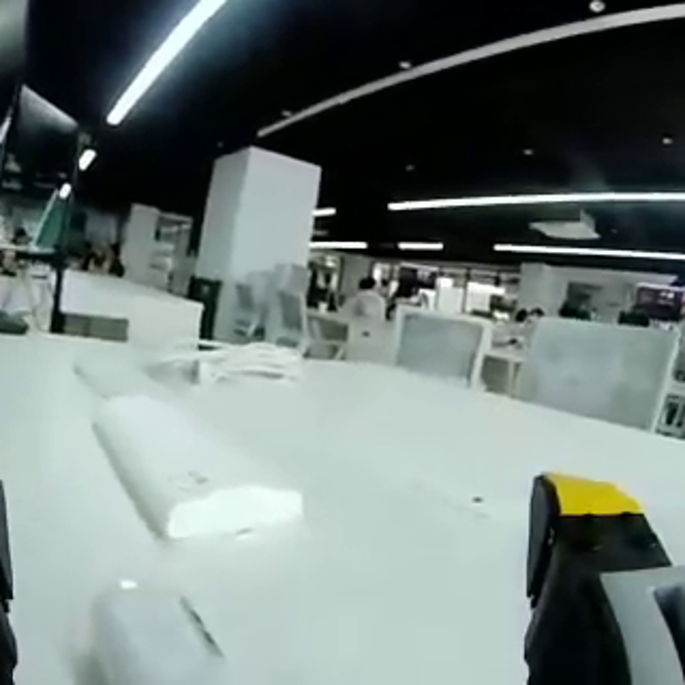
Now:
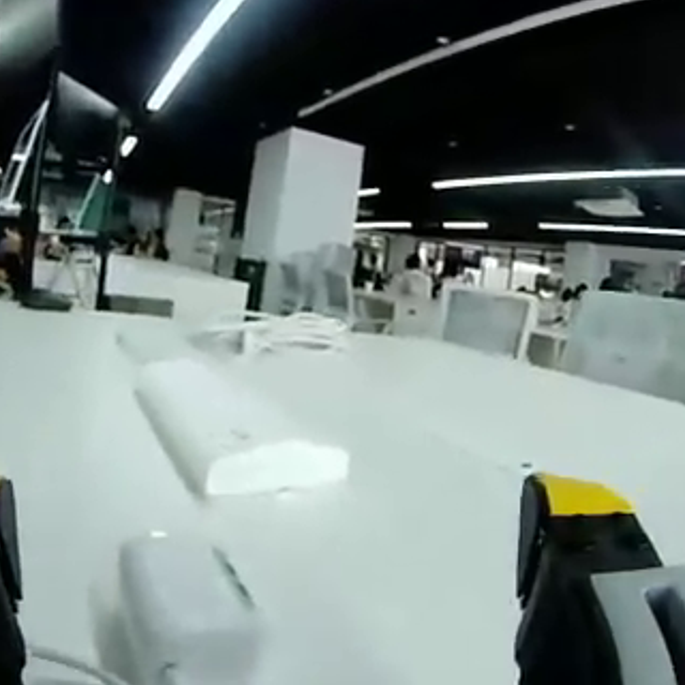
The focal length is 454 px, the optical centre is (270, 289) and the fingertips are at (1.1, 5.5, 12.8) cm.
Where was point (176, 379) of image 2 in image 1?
[135, 416]
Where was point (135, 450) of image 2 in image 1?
[97, 489]
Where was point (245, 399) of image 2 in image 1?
[202, 436]
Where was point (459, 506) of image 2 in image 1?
[413, 544]
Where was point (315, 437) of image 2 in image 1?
[272, 481]
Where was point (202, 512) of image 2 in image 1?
[164, 553]
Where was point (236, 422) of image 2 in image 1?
[194, 464]
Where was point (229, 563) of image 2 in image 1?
[195, 611]
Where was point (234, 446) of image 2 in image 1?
[193, 489]
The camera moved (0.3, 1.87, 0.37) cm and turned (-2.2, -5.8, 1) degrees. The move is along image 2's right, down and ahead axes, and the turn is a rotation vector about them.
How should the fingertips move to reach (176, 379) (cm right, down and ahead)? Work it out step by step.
In image 1: (135, 416)
Lens distortion: too large to triangulate
Depth by eye ≈ 36.9 cm
Right of the camera ≈ -7.9 cm
Down from the camera ≈ 7.5 cm
Offset = (right, down, depth) - fingertips = (-7.9, 7.5, 36.9) - (1.1, 5.5, 12.8) = (-9.0, 2.0, 24.1) cm
Would the fingertips close on that exact spot? no
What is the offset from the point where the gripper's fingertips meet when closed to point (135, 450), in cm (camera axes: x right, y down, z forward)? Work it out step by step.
In image 1: (97, 489)
Lens distortion: too large to triangulate
Depth by eye ≈ 27.8 cm
Right of the camera ≈ -8.9 cm
Down from the camera ≈ 10.6 cm
Offset = (right, down, depth) - fingertips = (-8.9, 10.6, 27.8) - (1.1, 5.5, 12.8) = (-10.0, 5.1, 15.0) cm
Would the fingertips close on that exact spot? no
